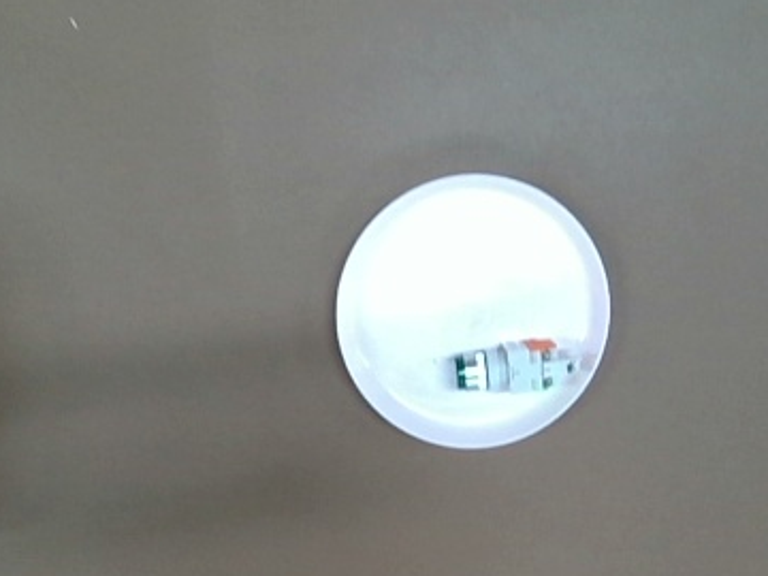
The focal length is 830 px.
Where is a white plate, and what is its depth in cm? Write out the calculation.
Position in the image: (474, 263)
Opposite edges: (338, 311), (609, 311)
Size in pixels = 609 - 338 = 271 px
Physical size ≈ 18.4 cm
Distance = focal length * physical size / size in pixels = 830 * 18.4 / 271 = 56.4 cm
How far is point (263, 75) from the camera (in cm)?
53.6
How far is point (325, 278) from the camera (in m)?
0.57
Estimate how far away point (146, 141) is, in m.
0.54
